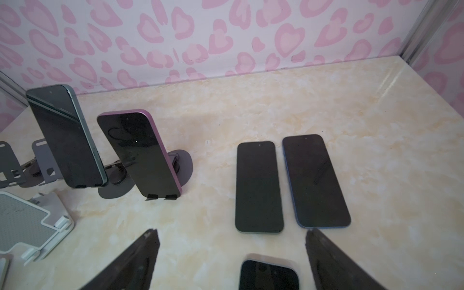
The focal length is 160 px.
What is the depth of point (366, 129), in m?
0.300
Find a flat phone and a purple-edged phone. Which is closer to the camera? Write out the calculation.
Flat phone: pixel (268, 275), depth ≈ 20.0 cm
Purple-edged phone: pixel (141, 153), depth ≈ 22.3 cm
Compare the depths: 20.0 < 22.3
Closer to the camera: flat phone
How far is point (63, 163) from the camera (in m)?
0.254
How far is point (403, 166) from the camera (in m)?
0.254
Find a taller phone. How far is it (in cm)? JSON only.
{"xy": [65, 138], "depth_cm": 23.9}
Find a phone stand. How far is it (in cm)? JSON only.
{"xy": [184, 163], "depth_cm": 31.8}
